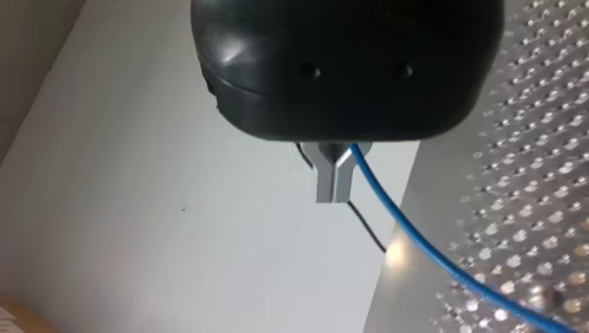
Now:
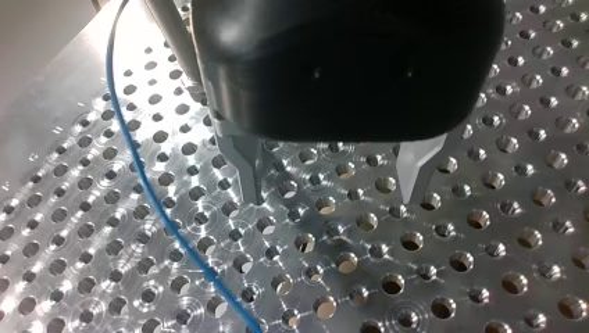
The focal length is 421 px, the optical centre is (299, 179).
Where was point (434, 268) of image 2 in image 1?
out of view
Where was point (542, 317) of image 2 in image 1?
out of view
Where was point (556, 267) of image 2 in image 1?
out of view
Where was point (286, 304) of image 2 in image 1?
out of view
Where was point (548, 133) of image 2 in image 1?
out of view
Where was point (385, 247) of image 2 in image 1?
out of view
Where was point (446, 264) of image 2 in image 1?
out of view
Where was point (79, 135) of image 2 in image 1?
out of view
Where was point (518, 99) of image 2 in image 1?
out of view
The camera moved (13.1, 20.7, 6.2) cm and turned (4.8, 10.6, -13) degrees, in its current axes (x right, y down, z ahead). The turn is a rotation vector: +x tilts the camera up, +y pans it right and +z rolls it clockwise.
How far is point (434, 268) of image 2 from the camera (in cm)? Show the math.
Same point in image 1: out of view, so can't triangulate
Estimated depth ≈ 16.9 cm
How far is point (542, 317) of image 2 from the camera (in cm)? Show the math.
Same point in image 1: out of view, so can't triangulate
Estimated depth ≈ 15.4 cm
